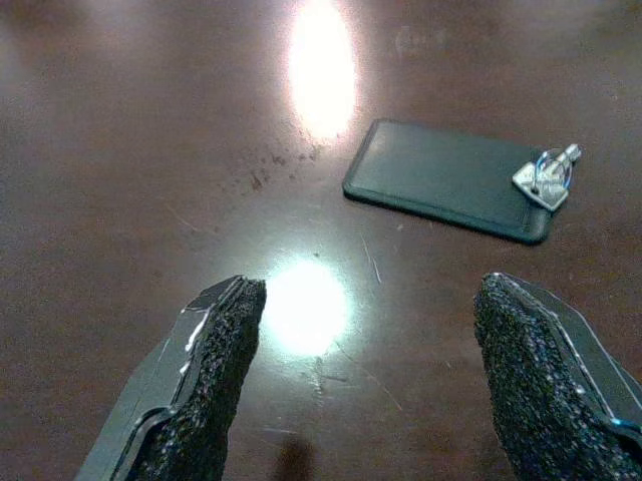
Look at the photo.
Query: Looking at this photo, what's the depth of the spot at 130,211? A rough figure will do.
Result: Approximately 9 inches.
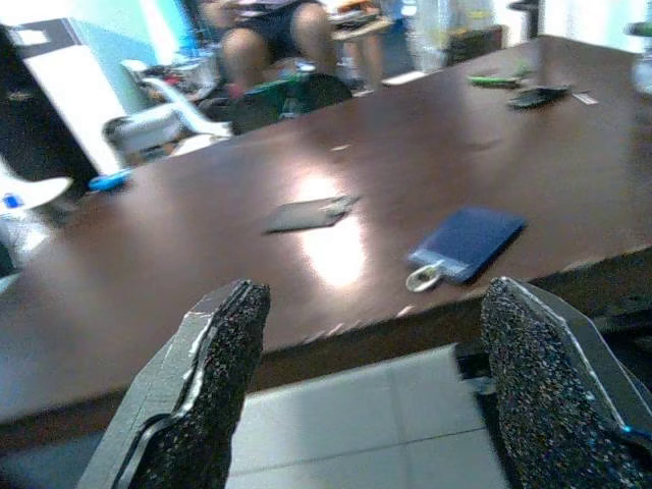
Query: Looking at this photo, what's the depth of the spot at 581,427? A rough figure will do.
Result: Approximately 3 inches.
